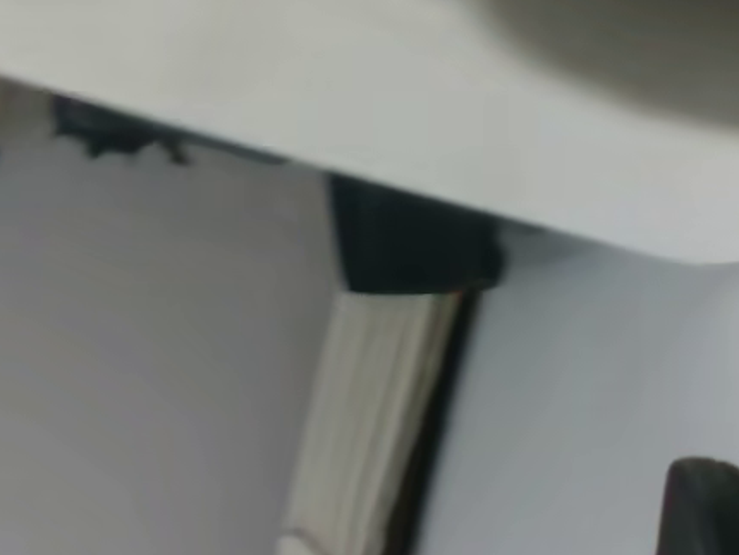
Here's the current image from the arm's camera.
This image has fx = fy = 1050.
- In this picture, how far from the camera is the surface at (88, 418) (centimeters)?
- I'd estimate 133.0 centimeters.
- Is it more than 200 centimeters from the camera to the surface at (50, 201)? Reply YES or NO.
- NO
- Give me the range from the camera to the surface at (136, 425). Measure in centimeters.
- Maybe 134.2 centimeters.
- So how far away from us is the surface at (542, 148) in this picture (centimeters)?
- Depth: 49.0 centimeters.
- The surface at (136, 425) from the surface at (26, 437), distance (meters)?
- approx 0.131 meters
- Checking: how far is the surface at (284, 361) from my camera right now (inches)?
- That's 54.7 inches.
